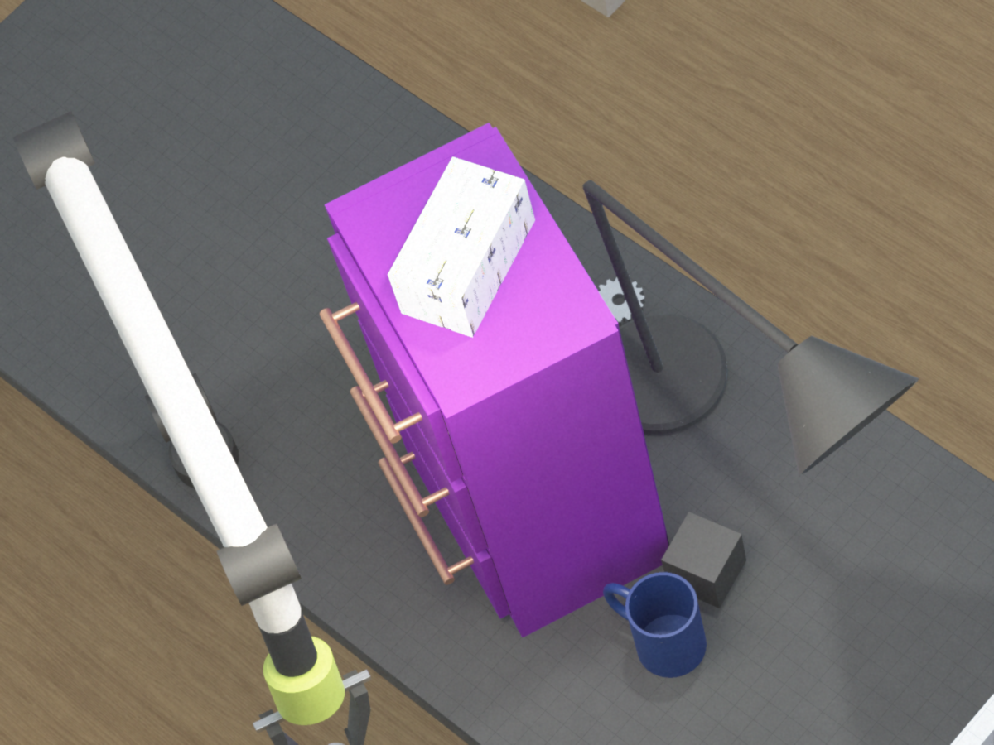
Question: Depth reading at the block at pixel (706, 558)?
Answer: 3.02 m

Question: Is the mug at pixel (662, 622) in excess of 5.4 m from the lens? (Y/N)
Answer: N

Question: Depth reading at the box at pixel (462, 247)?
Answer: 2.68 m

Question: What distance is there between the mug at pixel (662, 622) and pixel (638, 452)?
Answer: 0.24 m

